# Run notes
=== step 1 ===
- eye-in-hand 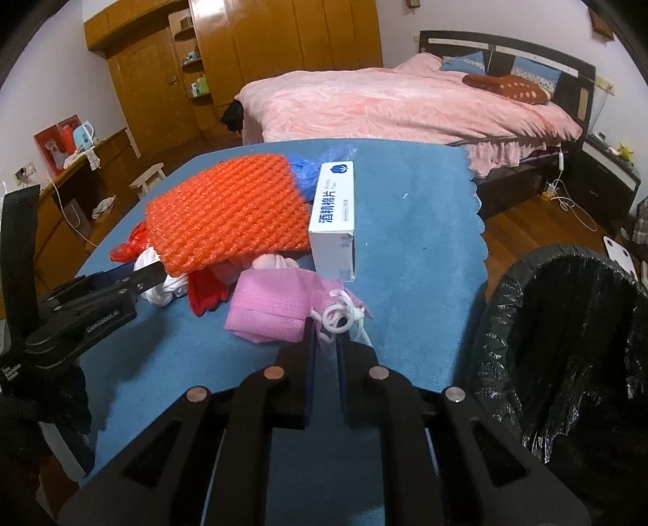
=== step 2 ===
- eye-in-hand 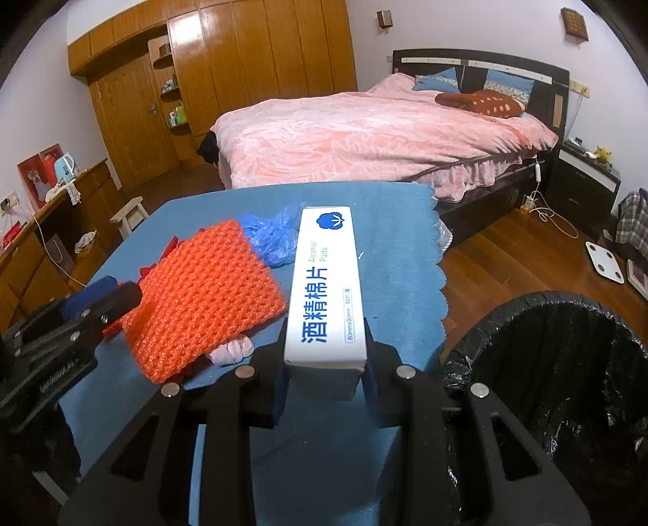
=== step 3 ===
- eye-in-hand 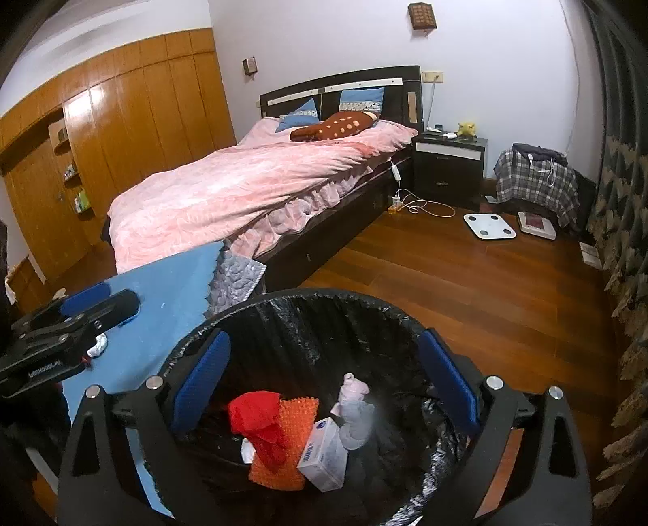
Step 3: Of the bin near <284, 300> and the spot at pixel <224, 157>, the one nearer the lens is the bin near <284, 300>.
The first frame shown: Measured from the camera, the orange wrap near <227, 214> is 15.7 cm away.
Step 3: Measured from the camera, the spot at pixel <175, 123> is 242.2 cm away.
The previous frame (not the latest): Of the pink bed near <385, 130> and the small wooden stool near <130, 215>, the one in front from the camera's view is the pink bed.
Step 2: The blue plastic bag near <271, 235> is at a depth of 27.3 cm.
